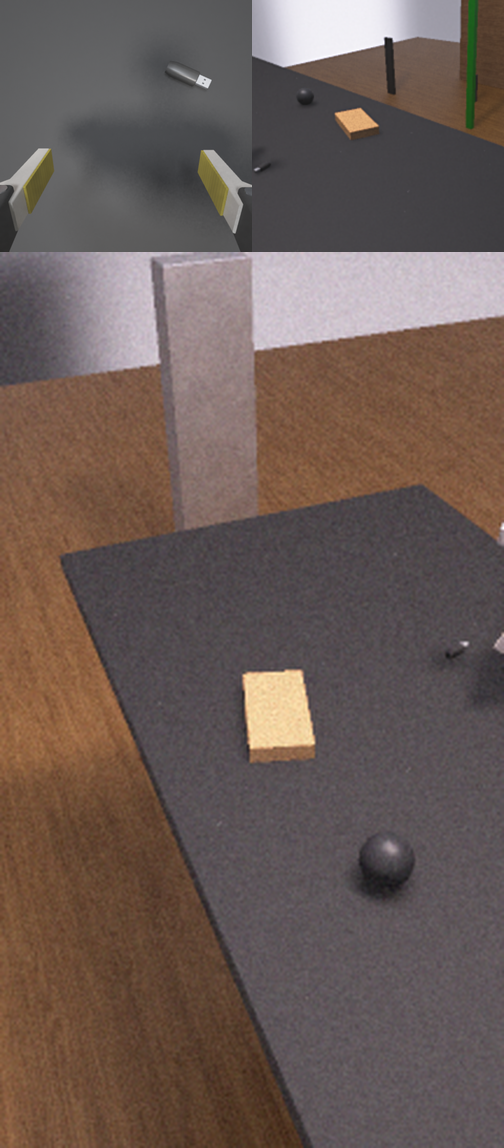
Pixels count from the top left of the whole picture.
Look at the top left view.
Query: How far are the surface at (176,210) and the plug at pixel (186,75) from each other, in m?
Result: They're about 0.122 m apart.
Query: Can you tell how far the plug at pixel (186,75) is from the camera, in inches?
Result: Somewhere near 7.5 in.
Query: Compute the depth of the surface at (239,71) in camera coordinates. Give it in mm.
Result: The camera is 202 mm from the surface at (239,71).
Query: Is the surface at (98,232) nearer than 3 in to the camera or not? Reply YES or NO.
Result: NO.
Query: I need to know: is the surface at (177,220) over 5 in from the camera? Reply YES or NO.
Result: YES.
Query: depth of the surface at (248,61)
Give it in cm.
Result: 20.2 cm from the camera.
